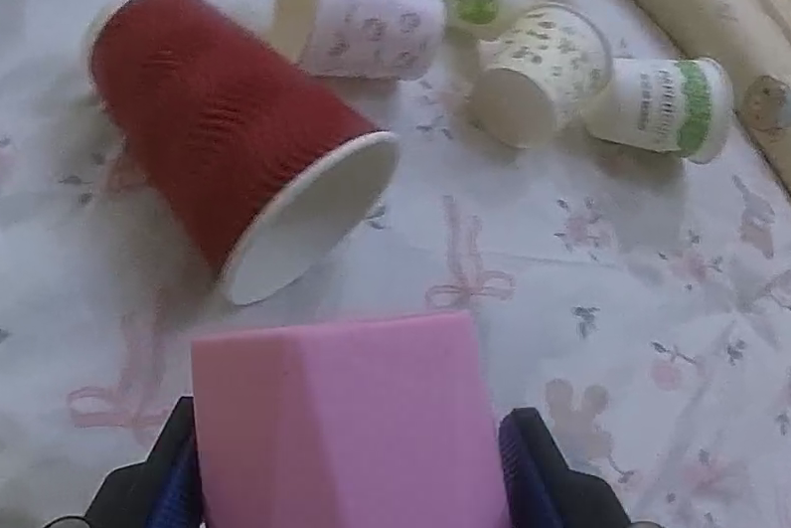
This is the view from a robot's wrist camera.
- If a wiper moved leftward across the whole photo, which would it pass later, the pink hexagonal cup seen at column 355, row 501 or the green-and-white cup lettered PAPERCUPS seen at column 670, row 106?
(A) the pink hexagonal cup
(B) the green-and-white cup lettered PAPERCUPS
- A
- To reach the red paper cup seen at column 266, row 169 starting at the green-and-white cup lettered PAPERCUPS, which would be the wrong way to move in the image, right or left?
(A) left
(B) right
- B
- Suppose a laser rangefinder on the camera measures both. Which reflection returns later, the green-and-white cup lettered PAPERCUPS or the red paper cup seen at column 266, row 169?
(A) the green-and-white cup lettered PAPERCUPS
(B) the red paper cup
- A
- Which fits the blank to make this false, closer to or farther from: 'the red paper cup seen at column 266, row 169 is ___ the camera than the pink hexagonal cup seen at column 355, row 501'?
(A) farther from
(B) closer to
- B
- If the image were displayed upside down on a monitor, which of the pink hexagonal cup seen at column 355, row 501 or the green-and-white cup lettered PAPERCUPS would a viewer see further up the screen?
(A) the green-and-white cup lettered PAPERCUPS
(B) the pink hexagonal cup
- B
